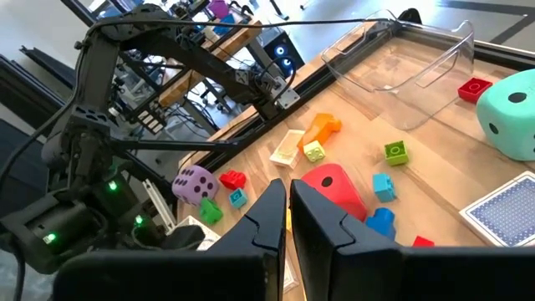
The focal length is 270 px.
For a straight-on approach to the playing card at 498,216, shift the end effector 10 inches right and 5 inches down.
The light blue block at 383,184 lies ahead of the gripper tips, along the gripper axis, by 10 inches.
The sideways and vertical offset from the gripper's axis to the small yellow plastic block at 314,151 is 3 inches right and 5 inches down.
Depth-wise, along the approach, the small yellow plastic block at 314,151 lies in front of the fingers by 16 inches.
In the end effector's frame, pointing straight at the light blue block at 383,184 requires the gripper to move down.
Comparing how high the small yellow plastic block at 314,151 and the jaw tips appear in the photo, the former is higher.
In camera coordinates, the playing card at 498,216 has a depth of 12 inches.
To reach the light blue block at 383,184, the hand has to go right.
